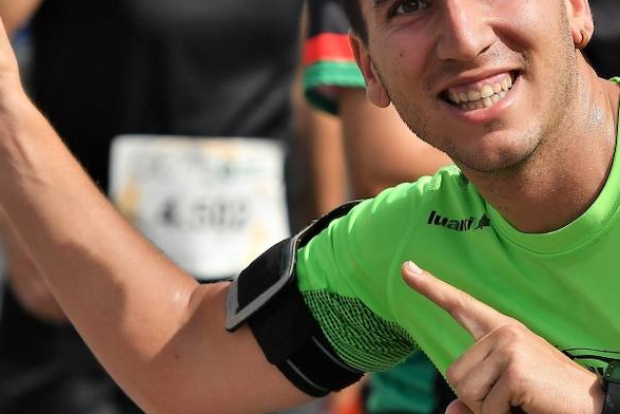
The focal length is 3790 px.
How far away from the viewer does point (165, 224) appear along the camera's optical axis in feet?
24.8

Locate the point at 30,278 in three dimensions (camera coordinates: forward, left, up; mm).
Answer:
(7113, 524, -133)

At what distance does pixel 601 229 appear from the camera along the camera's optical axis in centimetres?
415

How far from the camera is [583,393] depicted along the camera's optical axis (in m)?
3.79

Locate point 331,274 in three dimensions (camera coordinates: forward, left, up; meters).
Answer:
(4.66, -0.03, -0.08)

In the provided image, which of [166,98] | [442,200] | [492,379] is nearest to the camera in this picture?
[492,379]

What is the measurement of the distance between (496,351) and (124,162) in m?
3.65

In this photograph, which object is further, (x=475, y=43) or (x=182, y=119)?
(x=182, y=119)

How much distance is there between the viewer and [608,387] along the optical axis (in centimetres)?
379

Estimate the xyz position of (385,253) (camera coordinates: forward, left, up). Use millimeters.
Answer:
(4579, -91, -57)

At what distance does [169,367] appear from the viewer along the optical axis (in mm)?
4706

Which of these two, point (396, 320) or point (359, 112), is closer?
point (396, 320)

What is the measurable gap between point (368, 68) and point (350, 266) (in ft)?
0.90

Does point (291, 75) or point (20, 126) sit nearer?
point (20, 126)

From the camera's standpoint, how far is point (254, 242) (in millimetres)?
7608

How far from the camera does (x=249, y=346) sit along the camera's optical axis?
4.71 metres

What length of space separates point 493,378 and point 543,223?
0.50 metres

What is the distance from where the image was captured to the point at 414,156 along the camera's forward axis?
5.73m

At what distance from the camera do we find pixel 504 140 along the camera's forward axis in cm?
414

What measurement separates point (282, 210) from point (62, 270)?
121 inches

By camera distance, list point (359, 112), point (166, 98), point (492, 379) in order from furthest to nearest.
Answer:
1. point (166, 98)
2. point (359, 112)
3. point (492, 379)

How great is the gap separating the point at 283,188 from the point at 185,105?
1.43 feet

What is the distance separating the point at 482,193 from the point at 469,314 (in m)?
0.42
